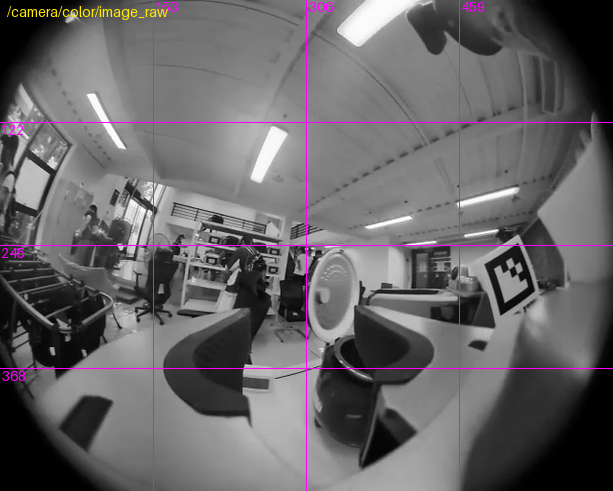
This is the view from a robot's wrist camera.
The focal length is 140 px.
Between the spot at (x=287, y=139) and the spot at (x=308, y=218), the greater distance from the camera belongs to the spot at (x=308, y=218).
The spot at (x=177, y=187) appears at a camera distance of 2.6 meters.
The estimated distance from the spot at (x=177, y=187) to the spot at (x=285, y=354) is 4.0 meters.
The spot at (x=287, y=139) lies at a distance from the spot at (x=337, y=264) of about 2.0 meters.
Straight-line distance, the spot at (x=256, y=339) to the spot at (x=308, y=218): 3.4 meters.
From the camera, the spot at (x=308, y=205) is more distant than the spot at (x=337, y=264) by 3.4 meters.
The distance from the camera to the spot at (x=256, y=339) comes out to 1.9 meters.
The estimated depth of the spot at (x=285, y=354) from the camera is 1.7 meters.
